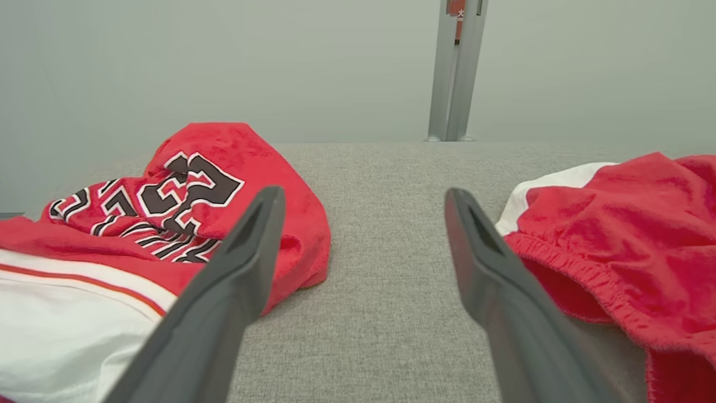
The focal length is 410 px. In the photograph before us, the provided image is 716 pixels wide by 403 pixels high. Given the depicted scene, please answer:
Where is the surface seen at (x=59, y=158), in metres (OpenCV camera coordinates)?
(-0.584, -0.083, 0.757)

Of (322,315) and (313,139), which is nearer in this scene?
(322,315)

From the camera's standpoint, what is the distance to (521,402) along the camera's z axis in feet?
0.214

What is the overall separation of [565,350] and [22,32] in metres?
0.879

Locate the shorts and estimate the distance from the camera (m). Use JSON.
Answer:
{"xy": [691, 249], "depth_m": 0.239}

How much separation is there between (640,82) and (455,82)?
351 millimetres

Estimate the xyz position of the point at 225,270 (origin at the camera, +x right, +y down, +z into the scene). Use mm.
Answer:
(-26, 13, 78)

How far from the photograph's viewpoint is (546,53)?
2.301ft

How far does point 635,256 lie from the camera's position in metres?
0.225

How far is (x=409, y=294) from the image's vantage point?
0.261 meters

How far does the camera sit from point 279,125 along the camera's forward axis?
74.8 cm

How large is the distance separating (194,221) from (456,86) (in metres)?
0.591

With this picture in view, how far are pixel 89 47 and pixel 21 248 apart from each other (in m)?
0.567

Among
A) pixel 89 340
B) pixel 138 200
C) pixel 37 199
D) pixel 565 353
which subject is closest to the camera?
pixel 565 353

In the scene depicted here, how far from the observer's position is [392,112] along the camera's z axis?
0.748 m

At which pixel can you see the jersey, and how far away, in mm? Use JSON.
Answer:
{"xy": [154, 225], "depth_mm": 288}

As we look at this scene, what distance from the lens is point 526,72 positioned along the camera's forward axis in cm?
72.0

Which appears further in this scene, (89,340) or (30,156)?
(30,156)

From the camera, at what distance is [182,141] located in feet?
1.056
